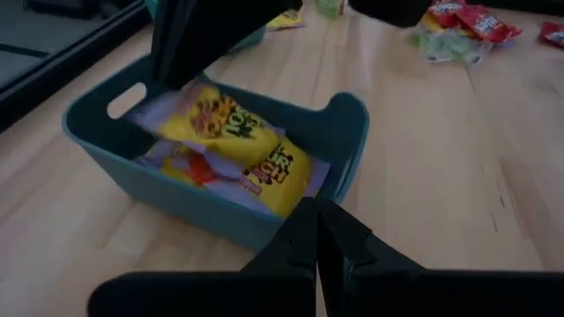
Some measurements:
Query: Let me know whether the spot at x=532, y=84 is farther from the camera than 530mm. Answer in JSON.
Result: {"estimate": false}
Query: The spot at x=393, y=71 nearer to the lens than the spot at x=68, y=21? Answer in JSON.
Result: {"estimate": true}
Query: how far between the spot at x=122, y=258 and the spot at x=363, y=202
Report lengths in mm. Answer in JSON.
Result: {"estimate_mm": 152}
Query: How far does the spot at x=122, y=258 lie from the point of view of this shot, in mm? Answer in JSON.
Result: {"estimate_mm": 159}
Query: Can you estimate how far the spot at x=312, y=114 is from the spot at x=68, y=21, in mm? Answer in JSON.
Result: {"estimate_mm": 2747}
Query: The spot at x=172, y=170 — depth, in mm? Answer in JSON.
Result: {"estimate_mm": 171}
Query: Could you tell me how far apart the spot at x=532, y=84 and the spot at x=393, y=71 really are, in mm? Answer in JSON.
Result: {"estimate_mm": 155}
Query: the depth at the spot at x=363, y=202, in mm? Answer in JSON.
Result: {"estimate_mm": 194}
